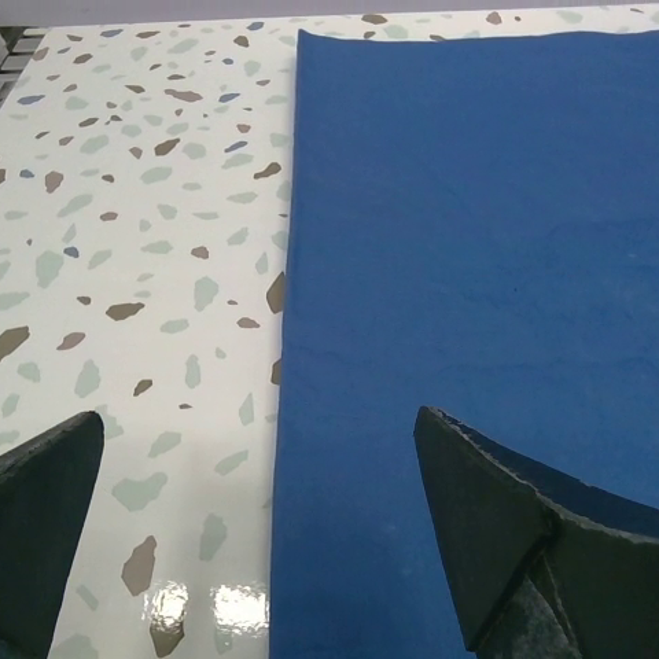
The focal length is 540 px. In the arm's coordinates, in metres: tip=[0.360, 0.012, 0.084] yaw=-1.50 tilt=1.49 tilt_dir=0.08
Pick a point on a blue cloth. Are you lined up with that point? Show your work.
Blue cloth: pixel (505, 254)
Spot straight below the gripper: (282, 507)
Offset right in the picture ≈ 0.113 m
Offset up in the picture ≈ 0.124 m
Picture right, in the arm's axes = (cos(yaw), sin(yaw)) = (cos(-1.50), sin(-1.50)) = (0.071, -0.997)
Picture up, in the arm's axes = (-sin(yaw), cos(yaw)) = (0.997, 0.071)
Move = offset right × picture right + offset up × picture up = 0.113 × (0.071, -0.997) + 0.124 × (0.997, 0.071) = (0.132, -0.104) m
Target = tip + move = (0.360, 0.012) + (0.132, -0.104) = (0.492, -0.092) m
Length of the move = √(0.132² + (-0.104)²) = 0.168 m
Lined up (within 0.02 m)? 0.168 ≥ 0.02, so no
